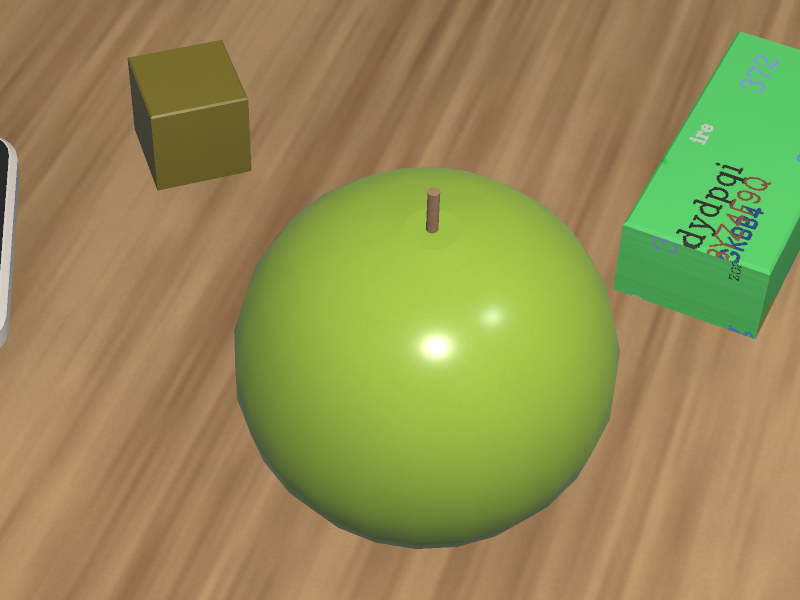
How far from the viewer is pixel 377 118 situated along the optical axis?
0.525 meters

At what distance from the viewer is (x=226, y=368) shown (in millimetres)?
461

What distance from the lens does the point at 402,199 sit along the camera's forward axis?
394 millimetres

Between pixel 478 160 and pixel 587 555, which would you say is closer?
pixel 587 555

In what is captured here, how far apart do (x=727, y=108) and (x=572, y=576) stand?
0.140m

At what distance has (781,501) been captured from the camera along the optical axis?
1.434ft

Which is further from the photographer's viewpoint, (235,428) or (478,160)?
(478,160)

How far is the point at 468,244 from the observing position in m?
0.385

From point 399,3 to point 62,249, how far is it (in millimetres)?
134

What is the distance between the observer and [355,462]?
1.252 ft

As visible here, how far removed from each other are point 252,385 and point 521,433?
5.7 cm

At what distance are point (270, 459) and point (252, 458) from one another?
43 mm

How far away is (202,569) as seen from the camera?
42.0cm

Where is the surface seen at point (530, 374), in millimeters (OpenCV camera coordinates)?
(26, 15, 379)

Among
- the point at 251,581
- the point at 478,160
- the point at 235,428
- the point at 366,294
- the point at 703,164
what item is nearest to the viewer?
the point at 366,294

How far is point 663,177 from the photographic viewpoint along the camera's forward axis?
476mm

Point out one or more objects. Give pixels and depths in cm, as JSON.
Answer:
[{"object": "box", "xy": [724, 196], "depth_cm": 47.2}]

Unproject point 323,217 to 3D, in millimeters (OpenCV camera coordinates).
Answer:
(-16, -17, 397)
